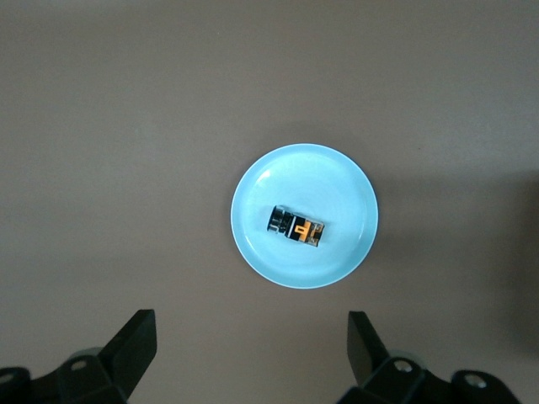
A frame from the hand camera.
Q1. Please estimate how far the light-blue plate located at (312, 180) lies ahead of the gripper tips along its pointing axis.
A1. 0.264 m

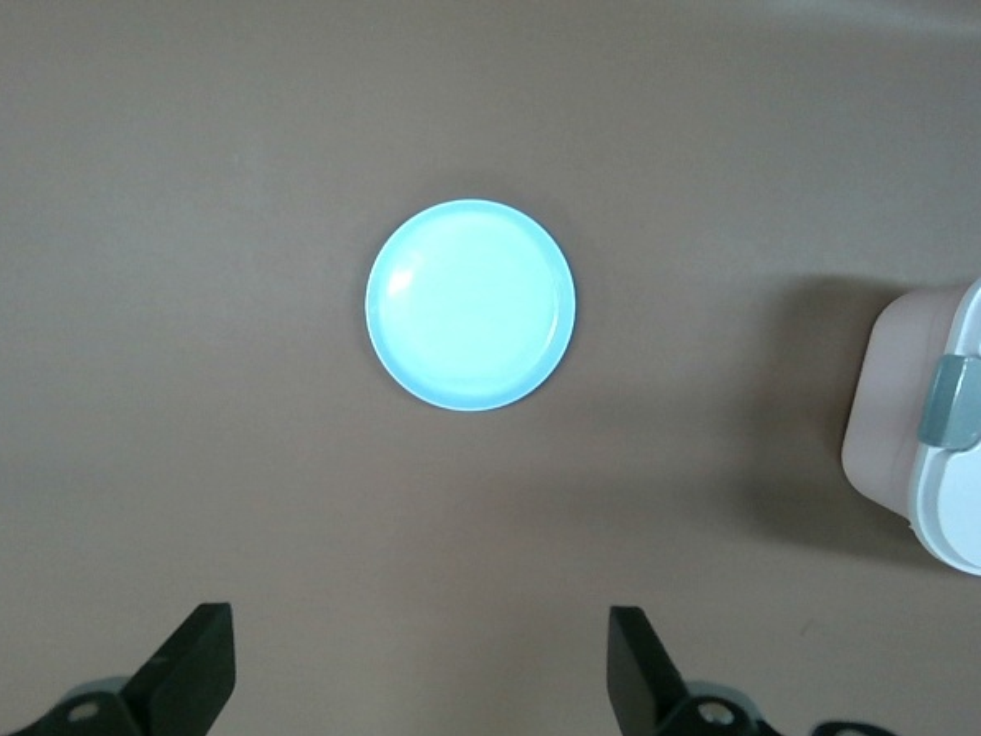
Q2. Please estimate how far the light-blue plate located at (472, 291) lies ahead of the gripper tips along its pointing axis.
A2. 0.424 m

